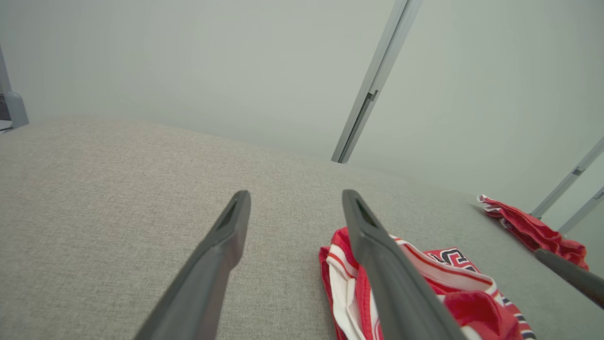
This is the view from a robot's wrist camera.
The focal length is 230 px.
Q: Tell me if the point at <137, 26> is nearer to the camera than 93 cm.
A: yes
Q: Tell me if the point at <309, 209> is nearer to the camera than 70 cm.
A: yes
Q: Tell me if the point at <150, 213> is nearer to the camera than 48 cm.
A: yes
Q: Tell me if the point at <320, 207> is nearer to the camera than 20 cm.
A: no
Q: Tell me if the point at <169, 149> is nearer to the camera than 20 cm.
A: no
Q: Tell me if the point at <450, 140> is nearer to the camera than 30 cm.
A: no
